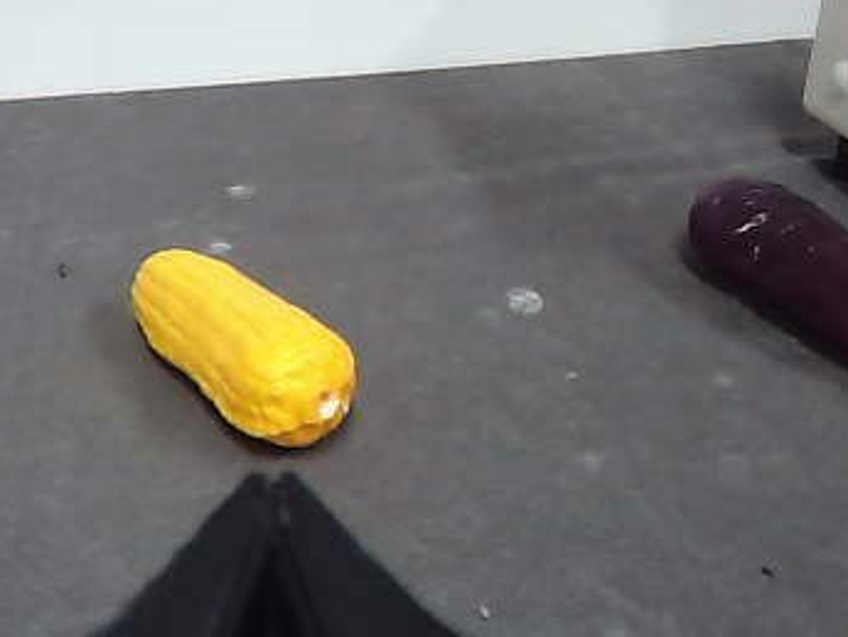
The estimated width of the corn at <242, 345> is forty-five millimetres.
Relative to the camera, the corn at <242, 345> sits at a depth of three hundred eighty-two millimetres.
